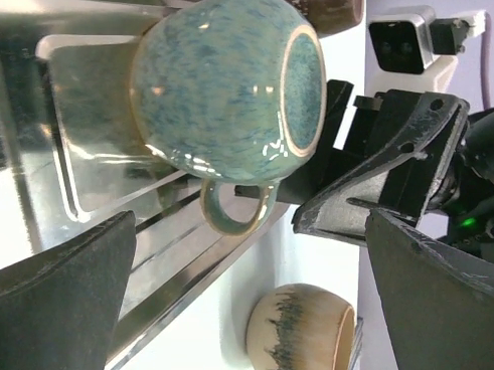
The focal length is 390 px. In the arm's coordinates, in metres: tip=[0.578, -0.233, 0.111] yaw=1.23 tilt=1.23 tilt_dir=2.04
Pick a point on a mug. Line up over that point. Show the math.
Mug: at (227, 90)
Spot straight below the gripper: (77, 191)
Error right in the picture ≈ 0.031 m
Error up in the picture ≈ 0.048 m
Picture right, in the arm's axes = (cos(yaw), sin(yaw)) = (cos(1.23), sin(1.23)) = (0.334, 0.942)
Picture up, in the arm's axes = (-sin(yaw), cos(yaw)) = (-0.942, 0.334)
Move = error right × picture right + error up × picture up = 0.031 × (0.334, 0.942) + 0.048 × (-0.942, 0.334) = (-0.035, 0.045) m
Goal = tip + move = (0.578, -0.233) + (-0.035, 0.045) = (0.543, -0.188) m
Length of the move = √((-0.035)² + 0.045²) = 0.057 m
Already lined up (within 0.02 m)? 0.057 ≥ 0.02, so no
